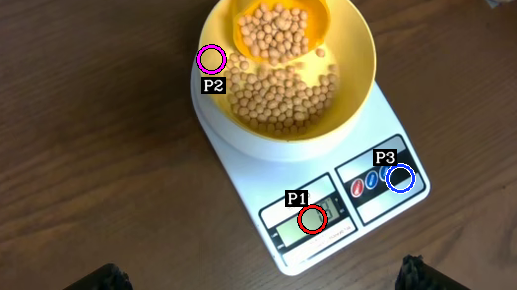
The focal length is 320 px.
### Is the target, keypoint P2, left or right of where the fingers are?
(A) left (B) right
(A)

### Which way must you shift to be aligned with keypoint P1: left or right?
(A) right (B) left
(A)

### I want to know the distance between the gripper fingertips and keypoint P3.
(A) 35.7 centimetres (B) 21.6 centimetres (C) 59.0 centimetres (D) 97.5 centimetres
(B)

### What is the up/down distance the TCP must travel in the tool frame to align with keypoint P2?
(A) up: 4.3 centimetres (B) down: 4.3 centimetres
(A)

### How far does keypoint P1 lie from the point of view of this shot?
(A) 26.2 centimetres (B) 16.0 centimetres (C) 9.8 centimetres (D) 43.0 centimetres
(A)

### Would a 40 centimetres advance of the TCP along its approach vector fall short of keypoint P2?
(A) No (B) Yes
(A)

